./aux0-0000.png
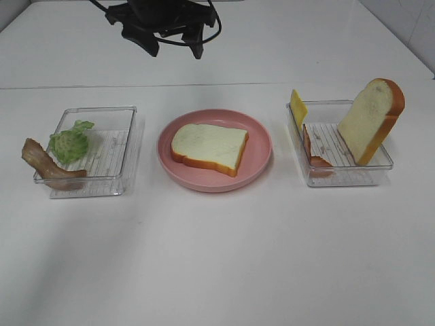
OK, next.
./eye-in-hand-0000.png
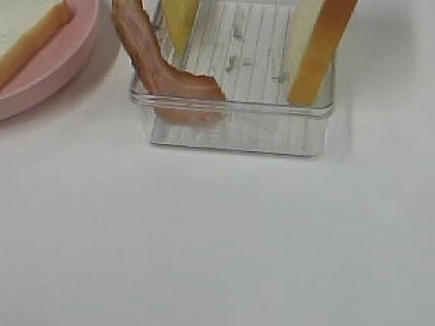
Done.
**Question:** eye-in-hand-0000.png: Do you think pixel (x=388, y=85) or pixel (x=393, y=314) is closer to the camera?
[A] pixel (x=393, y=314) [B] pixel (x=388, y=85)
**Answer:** [A] pixel (x=393, y=314)

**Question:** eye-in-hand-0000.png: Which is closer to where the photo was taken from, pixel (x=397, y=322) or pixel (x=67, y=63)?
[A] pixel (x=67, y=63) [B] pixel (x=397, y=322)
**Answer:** [B] pixel (x=397, y=322)

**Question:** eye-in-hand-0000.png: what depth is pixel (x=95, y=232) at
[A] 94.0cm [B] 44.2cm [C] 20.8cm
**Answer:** [B] 44.2cm

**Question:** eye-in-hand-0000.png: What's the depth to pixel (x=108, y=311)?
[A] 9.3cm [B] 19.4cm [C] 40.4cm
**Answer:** [C] 40.4cm

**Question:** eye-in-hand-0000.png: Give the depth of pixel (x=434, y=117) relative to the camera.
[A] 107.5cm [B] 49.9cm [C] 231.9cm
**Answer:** [B] 49.9cm

